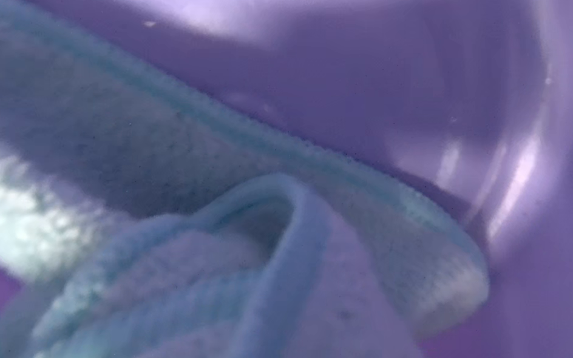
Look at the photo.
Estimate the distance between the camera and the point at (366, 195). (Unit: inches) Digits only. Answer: 3.8
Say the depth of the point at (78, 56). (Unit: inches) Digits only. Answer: 3.6
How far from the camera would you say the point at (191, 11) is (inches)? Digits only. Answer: 3.8
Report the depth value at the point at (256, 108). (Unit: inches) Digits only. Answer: 4.0
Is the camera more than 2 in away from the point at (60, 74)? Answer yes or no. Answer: yes
